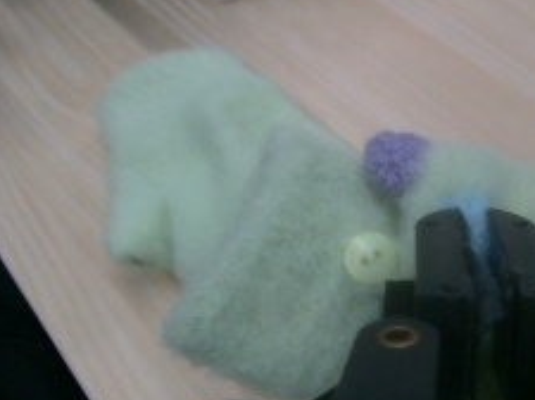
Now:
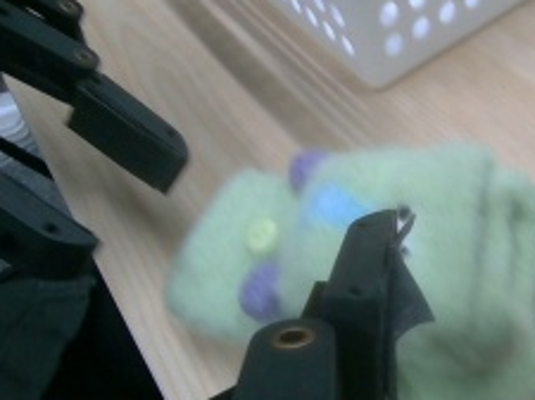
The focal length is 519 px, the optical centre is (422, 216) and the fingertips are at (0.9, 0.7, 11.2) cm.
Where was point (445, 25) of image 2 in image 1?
out of view
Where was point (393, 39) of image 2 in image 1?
out of view
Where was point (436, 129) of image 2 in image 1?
[278, 34]
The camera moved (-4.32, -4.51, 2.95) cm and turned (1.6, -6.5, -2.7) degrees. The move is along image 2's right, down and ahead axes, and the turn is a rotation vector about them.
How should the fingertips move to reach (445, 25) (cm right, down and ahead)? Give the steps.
Match in image 1: out of view, so can't triangulate
Depth by eye ~ 23.4 cm
Right of the camera = (x - centre x) * depth / focal length = (445 - 422) * 23.4 / 519 = 1.0 cm
Down from the camera = (y - centre y) * depth / focal length = (25 - 216) * 23.4 / 519 = -8.6 cm
Offset = (right, down, depth) - fingertips = (1.0, -8.6, 23.4) - (0.9, 0.7, 11.2) = (0.1, -9.3, 12.2) cm
Would the fingertips close on that exact spot? no
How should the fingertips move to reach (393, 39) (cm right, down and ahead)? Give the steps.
Match in image 1: out of view, so can't triangulate
Depth by eye ~ 22.0 cm
Right of the camera = (x - centre x) * depth / focal length = (393 - 422) * 22.0 / 519 = -1.2 cm
Down from the camera = (y - centre y) * depth / focal length = (39 - 216) * 22.0 / 519 = -7.5 cm
Offset = (right, down, depth) - fingertips = (-1.2, -7.5, 22.0) - (0.9, 0.7, 11.2) = (-2.1, -8.2, 10.8) cm
Would the fingertips close on that exact spot? no
